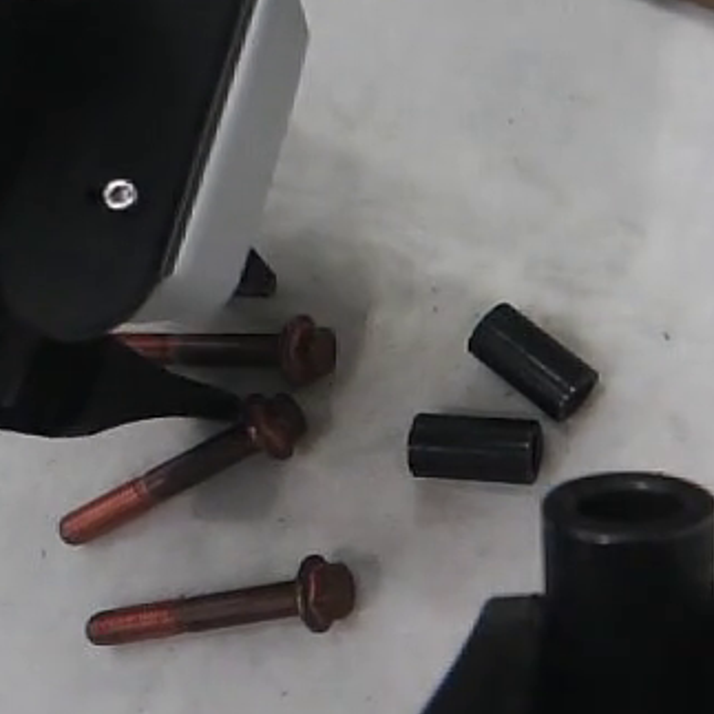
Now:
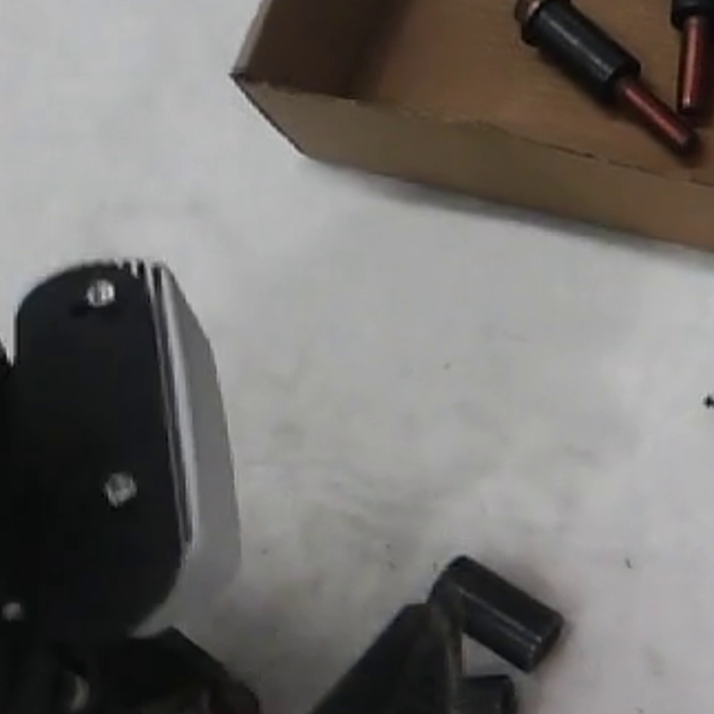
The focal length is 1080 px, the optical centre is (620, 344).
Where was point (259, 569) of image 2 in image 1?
[307, 293]
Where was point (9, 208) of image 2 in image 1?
out of view
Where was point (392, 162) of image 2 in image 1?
out of view
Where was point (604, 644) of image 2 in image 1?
[633, 405]
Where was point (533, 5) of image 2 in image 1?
out of view
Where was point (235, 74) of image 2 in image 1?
out of view
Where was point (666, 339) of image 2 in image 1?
out of view
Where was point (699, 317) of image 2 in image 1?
out of view
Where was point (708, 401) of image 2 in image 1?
out of view
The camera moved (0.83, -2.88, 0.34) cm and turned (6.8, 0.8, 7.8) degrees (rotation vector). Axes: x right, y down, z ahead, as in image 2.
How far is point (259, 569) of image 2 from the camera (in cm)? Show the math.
Match in image 1: (307, 293)
Lens distortion: small
With the camera's turn undone = (307, 293) rotated by (-6.8, -0.8, -7.8) degrees = (294, 465)
Disparity in y = 465 - 569 = -104 px
Pixels from centre = 465 - 344 = 121 px
Depth = (focal length * move down - pixels from centre * move ahead) / disparity = (1080 * (-2.88) - 121 * 0.34) / (-104) = (-3110.4 - 41.14) / (-104) = -3151.54 / (-104) = 30.3 cm
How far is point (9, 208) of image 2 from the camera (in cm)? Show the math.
Match in image 1: out of view, so can't triangulate
Depth by eye ~ 35.3 cm
